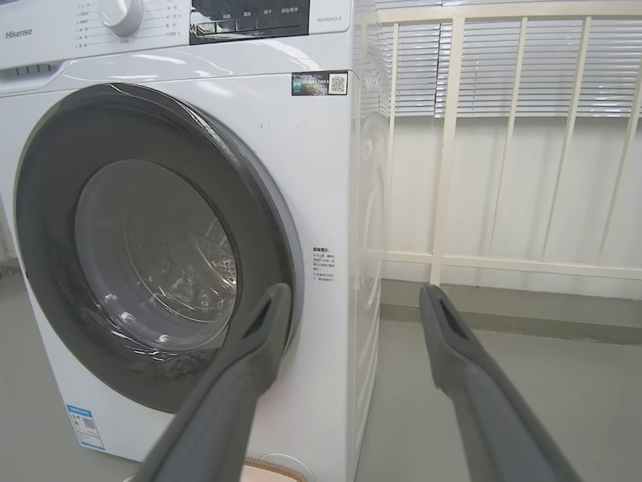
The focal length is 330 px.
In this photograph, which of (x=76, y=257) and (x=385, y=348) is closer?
(x=76, y=257)

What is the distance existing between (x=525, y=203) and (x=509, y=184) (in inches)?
4.03

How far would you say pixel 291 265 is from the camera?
16.49 inches

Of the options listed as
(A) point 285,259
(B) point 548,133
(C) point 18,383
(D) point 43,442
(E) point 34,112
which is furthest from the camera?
(B) point 548,133

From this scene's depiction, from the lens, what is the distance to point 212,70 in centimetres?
42.7

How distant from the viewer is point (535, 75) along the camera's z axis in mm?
1126

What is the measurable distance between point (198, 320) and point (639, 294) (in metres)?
1.66

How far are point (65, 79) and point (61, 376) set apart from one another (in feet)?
1.80

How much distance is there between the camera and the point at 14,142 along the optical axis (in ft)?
1.81

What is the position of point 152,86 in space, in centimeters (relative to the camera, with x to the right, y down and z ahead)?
(-22.1, -20.1, 45.6)

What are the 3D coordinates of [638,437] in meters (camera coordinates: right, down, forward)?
(0.762, 0.468, 0.668)

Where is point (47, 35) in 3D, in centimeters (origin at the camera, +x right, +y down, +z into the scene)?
(-39.3, -29.5, 49.8)

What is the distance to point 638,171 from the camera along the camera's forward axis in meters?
1.10

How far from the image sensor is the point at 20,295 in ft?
5.33

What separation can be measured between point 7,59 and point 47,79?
0.09 metres

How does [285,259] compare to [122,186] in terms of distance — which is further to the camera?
[122,186]

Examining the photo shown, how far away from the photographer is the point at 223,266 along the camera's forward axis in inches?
20.57

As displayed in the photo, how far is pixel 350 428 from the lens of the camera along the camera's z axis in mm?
516

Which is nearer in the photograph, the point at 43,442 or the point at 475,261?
the point at 43,442

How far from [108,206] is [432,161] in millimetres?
1162

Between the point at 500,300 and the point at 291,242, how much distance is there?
1186mm

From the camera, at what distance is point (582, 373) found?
3.015ft

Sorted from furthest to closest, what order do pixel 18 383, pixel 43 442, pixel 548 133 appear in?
pixel 548 133
pixel 18 383
pixel 43 442
